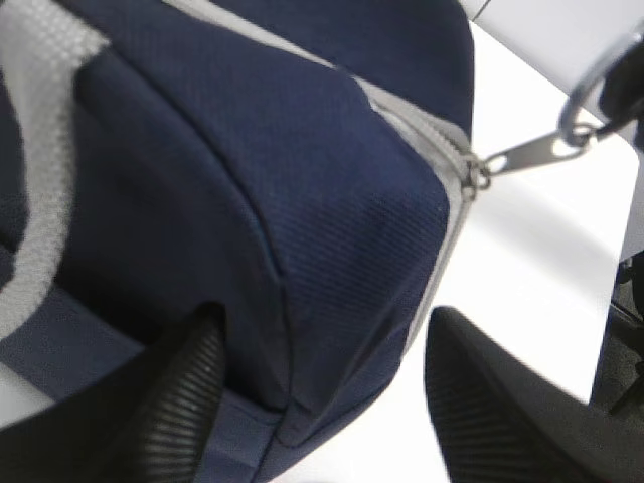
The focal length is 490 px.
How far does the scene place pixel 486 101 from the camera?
528mm

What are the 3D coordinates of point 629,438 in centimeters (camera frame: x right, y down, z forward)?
(4.1, 2.9, 6.7)

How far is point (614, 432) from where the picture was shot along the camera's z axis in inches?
2.69

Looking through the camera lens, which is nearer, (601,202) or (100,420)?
(100,420)

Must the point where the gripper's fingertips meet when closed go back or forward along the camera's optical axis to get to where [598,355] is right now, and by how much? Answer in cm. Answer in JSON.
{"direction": "forward", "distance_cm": 28.1}

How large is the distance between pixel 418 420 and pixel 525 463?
0.265 m

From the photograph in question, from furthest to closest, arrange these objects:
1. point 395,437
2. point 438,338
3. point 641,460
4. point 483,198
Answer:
point 483,198, point 395,437, point 438,338, point 641,460

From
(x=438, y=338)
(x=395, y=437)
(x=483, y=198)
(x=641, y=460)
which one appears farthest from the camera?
(x=483, y=198)

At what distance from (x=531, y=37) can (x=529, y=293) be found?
1.197 feet

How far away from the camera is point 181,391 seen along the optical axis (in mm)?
99

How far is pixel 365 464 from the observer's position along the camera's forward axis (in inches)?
11.79

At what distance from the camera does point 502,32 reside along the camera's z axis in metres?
0.644

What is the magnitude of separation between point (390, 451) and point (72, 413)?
0.275 metres

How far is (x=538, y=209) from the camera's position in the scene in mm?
465

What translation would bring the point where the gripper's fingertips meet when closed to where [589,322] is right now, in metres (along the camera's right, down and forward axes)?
(0.219, 0.049, 0.294)

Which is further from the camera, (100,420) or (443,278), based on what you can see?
(443,278)

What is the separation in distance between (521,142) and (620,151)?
155 mm

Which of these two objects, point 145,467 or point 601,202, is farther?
point 601,202

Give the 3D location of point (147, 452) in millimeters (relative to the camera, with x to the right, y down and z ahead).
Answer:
(-28, 36, 80)

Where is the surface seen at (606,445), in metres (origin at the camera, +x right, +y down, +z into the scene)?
(0.037, 0.028, 0.064)

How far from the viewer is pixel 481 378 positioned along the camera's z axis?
94 millimetres

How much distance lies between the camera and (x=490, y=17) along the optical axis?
64.8 centimetres

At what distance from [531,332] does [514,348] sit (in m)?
0.025

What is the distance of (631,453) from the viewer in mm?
62

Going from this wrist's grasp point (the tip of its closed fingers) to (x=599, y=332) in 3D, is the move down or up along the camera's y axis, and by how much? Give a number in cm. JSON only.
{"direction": "down", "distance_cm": 5.6}

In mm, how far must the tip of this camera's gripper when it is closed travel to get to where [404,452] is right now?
226

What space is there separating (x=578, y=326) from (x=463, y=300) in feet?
0.352
